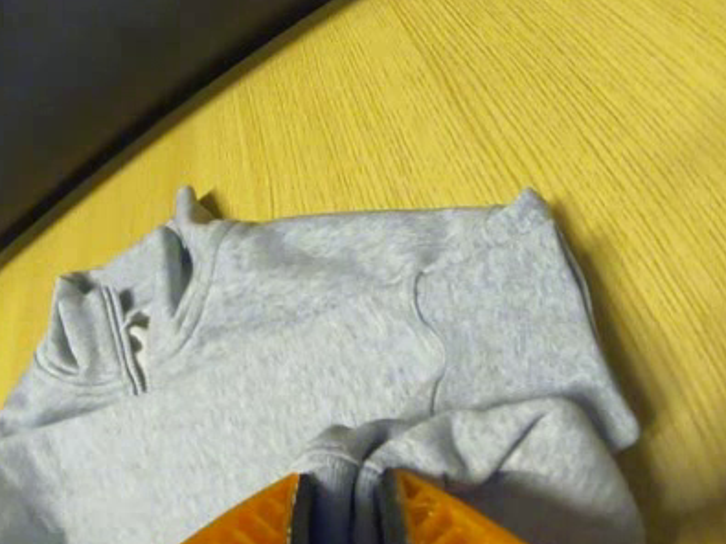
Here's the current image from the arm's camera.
Measured from the camera, the spot at (6, 10) is 301 mm away.
The depth at the sweatshirt at (291, 385) is 236 mm.
Checking the spot at (177, 317) against the garment at (511, 313), the farther from the camera turns out to be the spot at (177, 317).
The depth at the spot at (476, 63) is 316 mm.
In camera coordinates, the spot at (418, 11) has a depth of 367 mm.
When the spot at (589, 46) and the spot at (195, 138) are compared by camera distance, the farther is the spot at (195, 138).
The camera is separated from the spot at (675, 158) by 224 mm.
